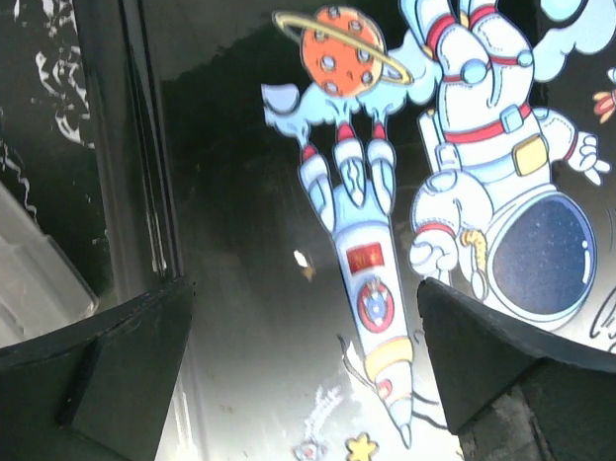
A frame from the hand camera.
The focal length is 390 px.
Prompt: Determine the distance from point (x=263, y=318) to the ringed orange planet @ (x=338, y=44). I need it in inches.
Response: Approximately 4.8 in

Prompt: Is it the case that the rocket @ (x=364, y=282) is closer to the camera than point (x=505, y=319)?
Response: No

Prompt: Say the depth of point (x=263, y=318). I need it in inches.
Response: Approximately 6.4 in

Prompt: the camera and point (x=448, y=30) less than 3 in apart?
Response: No

